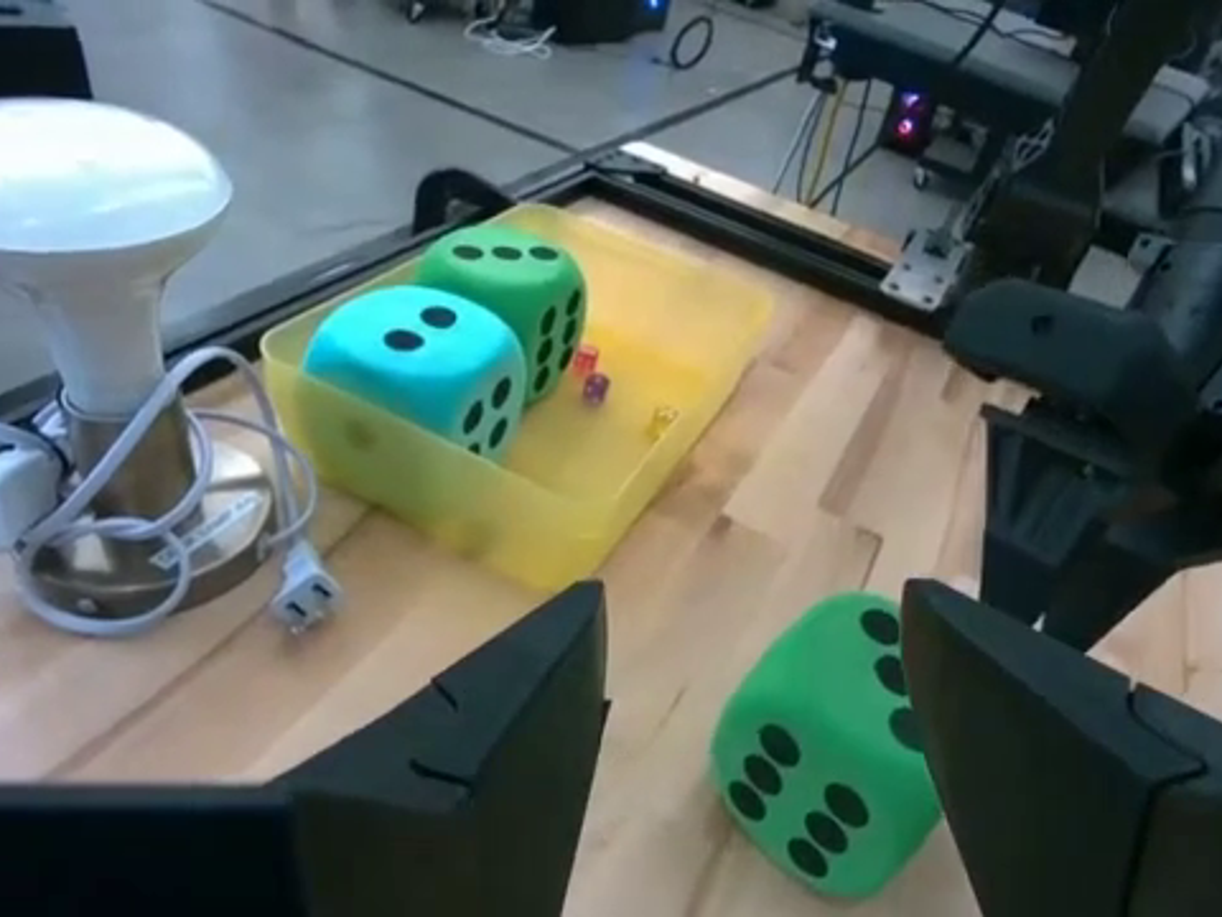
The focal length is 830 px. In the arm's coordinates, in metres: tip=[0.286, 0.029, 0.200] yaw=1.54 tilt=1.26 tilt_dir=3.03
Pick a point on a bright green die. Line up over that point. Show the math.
Bright green die: at (512, 271)
Spot straight below the gripper: below the image
Offset right in the image ≈ -0.077 m
Offset up in the image ≈ 0.342 m
Image right, in the arm's axes = (cos(yaw), sin(yaw)) = (cos(1.54), sin(1.54)) = (0.031, 1.000)
Image up, in the arm's axes = (-sin(yaw), cos(yaw)) = (-1.000, 0.031)
Move = offset right × image right + offset up × image up = -0.077 × (0.031, 1.000) + 0.342 × (-1.000, 0.031) = (-0.344, -0.066) m
Goal = tip + move = (0.286, 0.029) + (-0.344, -0.066) = (-0.058, -0.037) m
Length of the move = √((-0.344)² + (-0.066)²) = 0.350 m
Lined up to begin with (within 0.02 m)? 0.350 ≥ 0.02, so no
